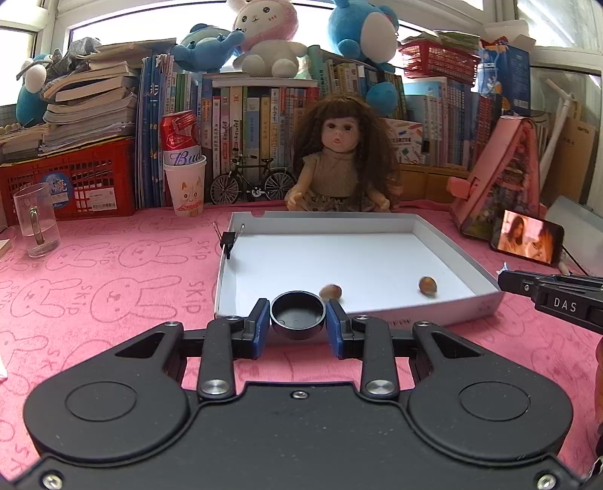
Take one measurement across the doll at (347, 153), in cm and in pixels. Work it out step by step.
Physical span ~ 18.3 cm
Endpoints: (293, 152), (394, 154)
Span in the image = sqrt((394 - 293)**2 + (154 - 152)**2) = 101 px
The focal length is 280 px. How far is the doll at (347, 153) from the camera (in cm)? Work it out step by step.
Distance from the camera = focal length * physical span / span in the image = 280 * 18.3 / 101 = 50.7 cm
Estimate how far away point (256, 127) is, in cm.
53.7
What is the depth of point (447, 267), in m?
0.36
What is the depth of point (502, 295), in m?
0.25
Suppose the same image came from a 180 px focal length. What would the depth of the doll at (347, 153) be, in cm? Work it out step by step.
Distance from the camera = focal length * physical span / span in the image = 180 * 18.3 / 101 = 32.6 cm
